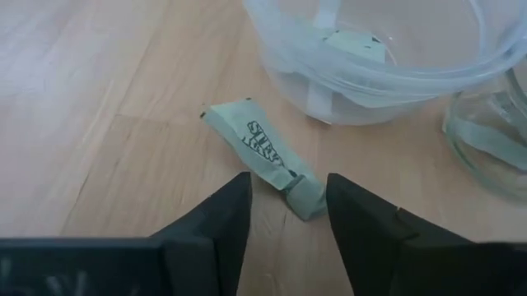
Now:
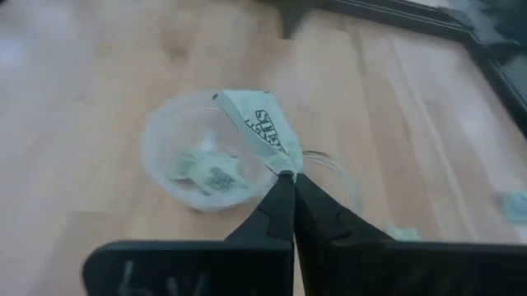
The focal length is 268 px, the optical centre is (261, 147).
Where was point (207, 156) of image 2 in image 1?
[330, 35]
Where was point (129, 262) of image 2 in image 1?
on the gripper
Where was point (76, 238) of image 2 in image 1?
[120, 162]
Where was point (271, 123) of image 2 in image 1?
moved
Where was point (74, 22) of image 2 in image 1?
out of view
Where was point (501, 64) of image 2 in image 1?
out of view
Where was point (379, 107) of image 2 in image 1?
out of view
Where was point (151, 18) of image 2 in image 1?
out of view
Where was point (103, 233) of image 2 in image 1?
[164, 156]
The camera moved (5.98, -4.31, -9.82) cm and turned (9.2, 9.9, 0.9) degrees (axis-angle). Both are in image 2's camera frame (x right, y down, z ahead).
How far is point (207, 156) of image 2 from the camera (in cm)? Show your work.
Match in image 1: (330, 35)
Lens distortion: small
Without the rotation = (330, 35) rotated by (-9.2, -9.9, -0.9) degrees = (279, 84)
Disparity in x = 279 − 207 = 72 px
Pixels from centre = 279 − 261 = 18 px
Depth = (focal length × move right − pixels from centre × move ahead) ÷ disparity = (268 × 5.98 − 18 × (-9.82)) ÷ 72 = (1602.64 − (-176.76)) ÷ 72 = 1779.4 ÷ 72 = 24.7 cm
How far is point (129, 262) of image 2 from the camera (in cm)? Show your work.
Match in image 1: it moves with the camera, so can't triangulate
Depth ≈ 3.6 cm
